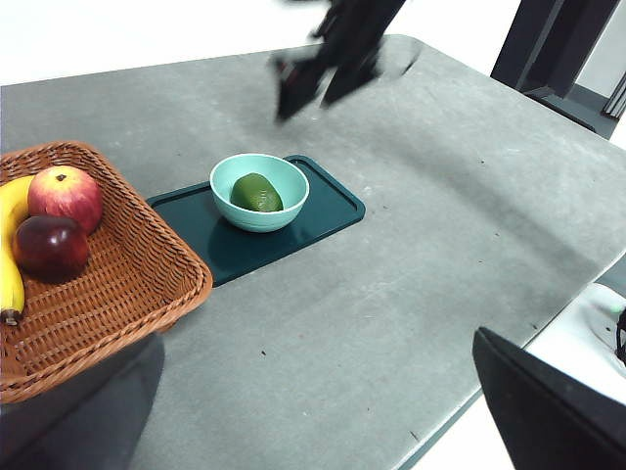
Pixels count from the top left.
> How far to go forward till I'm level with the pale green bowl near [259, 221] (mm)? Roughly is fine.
The pale green bowl: 390 millimetres.
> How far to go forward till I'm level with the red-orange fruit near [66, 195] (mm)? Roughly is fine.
The red-orange fruit near [66, 195]: 325 millimetres.
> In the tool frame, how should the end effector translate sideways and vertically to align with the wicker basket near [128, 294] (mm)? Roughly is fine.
Aligning the claw with the wicker basket near [128, 294] in the gripper's frame takes 193 millimetres left and 140 millimetres down.
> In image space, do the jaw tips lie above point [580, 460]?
Yes.
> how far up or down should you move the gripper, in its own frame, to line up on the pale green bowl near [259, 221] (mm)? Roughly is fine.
The gripper's vertical error to the pale green bowl near [259, 221], expressed in its own frame, is 97 millimetres down.
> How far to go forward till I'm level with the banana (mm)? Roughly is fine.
The banana: 286 millimetres.
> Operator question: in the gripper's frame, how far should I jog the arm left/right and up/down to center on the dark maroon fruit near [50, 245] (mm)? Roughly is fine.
Go 248 millimetres left and 81 millimetres down.
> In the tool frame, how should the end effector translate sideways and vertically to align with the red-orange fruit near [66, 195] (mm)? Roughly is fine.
Move the gripper 254 millimetres left and 47 millimetres down.
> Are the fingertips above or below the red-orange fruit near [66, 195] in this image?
In the image, the fingertips are below the red-orange fruit near [66, 195].
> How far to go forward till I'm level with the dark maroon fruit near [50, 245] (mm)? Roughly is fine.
The dark maroon fruit near [50, 245]: 275 millimetres.
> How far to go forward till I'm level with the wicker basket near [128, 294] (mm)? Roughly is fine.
The wicker basket: 292 millimetres.
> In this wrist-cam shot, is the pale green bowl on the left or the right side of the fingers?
My answer: left.
